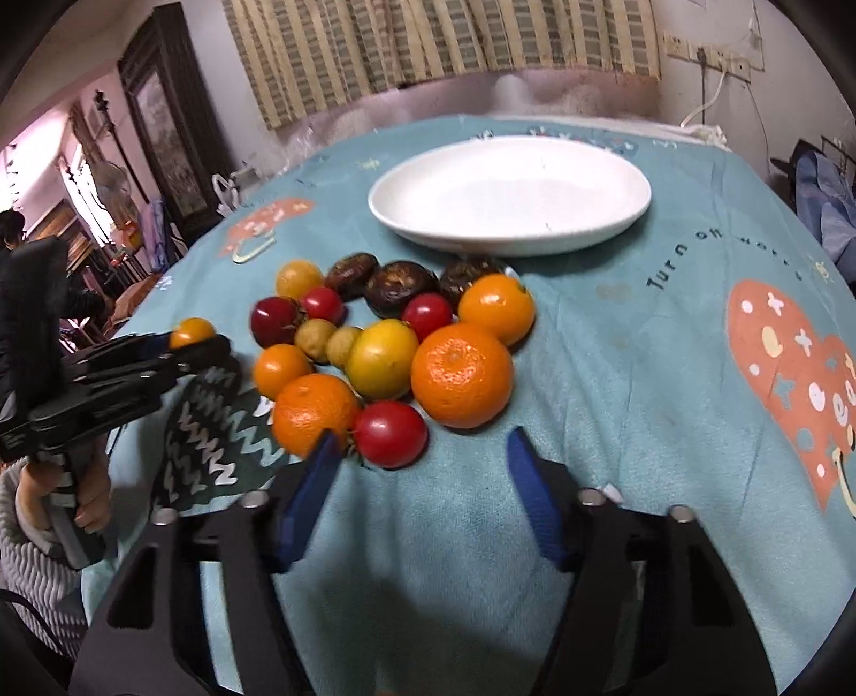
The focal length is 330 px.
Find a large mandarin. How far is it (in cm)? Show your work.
Location: (460, 375)
Edge pixels: (429, 335), (496, 416)
Size in pixels = sqrt((496 - 429)^2 + (416 - 335)^2) = 105 px
Real size ≈ 4.6 cm
Depth = focal length * real size / size in pixels = 330 * 4.6 / 105 = 14.5 cm
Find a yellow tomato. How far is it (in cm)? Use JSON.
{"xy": [381, 358], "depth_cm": 15.2}
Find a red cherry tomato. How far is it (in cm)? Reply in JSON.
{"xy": [389, 434], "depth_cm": 13.3}
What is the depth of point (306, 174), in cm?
48.8
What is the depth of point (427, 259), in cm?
24.4
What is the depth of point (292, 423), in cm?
13.8
